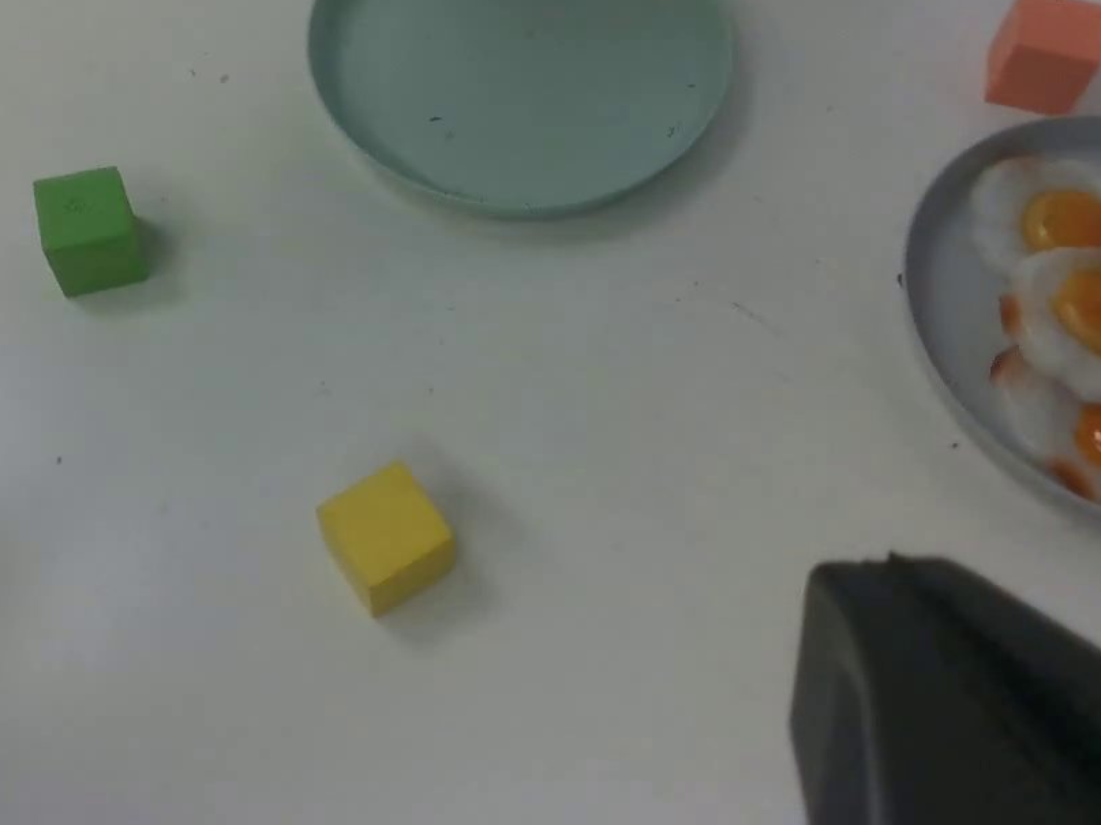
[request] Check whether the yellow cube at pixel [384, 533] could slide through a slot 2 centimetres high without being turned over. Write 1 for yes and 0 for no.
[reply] 0
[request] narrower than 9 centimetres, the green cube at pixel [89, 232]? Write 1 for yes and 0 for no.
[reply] 1
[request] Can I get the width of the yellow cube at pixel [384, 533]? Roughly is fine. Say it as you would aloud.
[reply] Four centimetres
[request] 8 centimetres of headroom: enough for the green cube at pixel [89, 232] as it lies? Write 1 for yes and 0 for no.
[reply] 1
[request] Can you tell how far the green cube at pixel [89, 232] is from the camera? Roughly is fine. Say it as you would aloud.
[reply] Forty-nine centimetres
